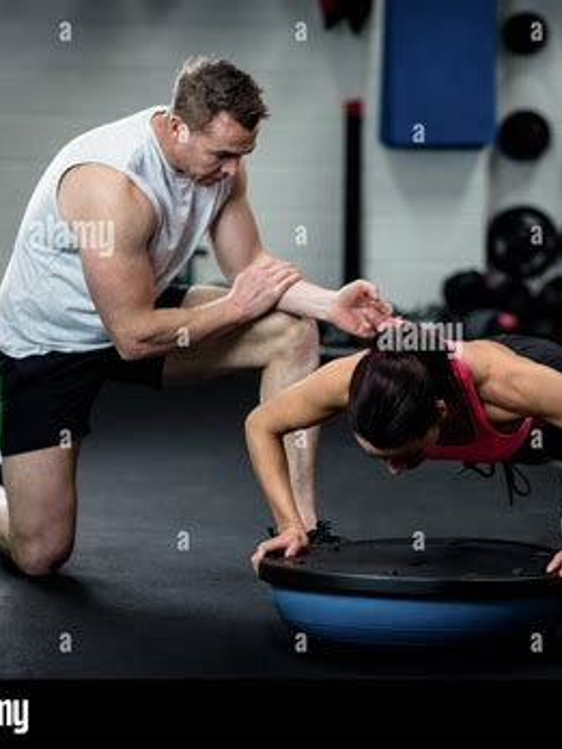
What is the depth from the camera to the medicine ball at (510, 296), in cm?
839.8
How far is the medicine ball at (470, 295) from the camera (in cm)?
829.7
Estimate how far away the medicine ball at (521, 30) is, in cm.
881.2
